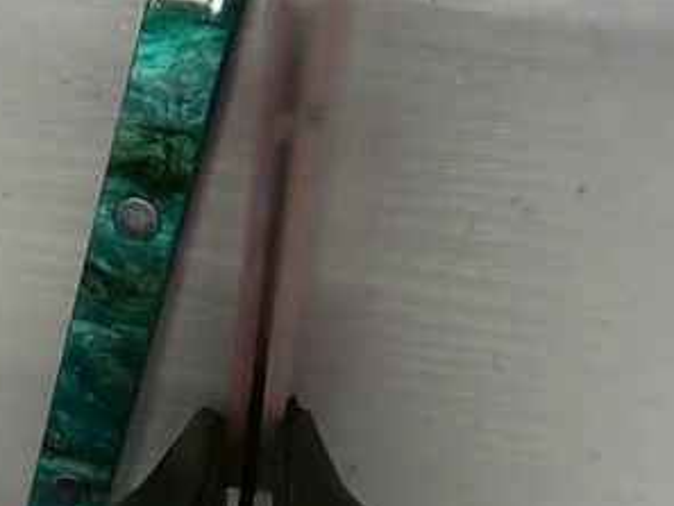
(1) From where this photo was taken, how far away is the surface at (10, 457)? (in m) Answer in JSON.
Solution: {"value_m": 0.148}
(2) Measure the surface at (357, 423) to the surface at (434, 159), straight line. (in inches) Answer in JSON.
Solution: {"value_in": 1.8}
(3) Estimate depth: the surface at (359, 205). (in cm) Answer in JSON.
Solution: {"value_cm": 13.8}
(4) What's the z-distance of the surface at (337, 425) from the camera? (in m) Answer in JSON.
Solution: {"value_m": 0.148}
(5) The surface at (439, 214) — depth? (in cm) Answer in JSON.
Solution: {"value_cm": 13.9}
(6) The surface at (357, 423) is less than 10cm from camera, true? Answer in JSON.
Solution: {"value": false}
